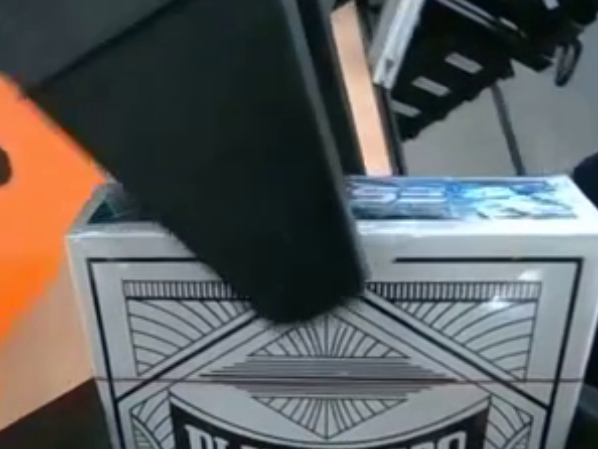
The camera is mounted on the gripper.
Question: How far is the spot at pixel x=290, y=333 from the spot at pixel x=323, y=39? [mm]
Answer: 56 millimetres

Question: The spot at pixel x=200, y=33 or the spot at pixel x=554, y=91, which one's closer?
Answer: the spot at pixel x=200, y=33

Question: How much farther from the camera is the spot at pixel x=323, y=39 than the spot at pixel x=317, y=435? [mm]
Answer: 27 millimetres

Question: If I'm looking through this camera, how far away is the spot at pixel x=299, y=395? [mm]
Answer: 85 millimetres

